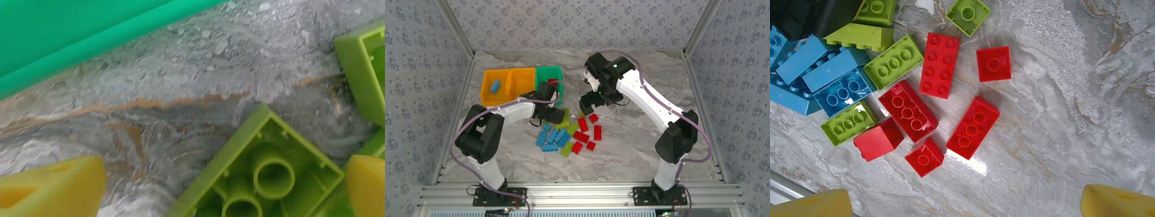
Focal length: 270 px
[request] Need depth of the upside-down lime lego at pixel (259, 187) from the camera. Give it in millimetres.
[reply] 86 millimetres
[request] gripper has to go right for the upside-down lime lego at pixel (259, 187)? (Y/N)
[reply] Y
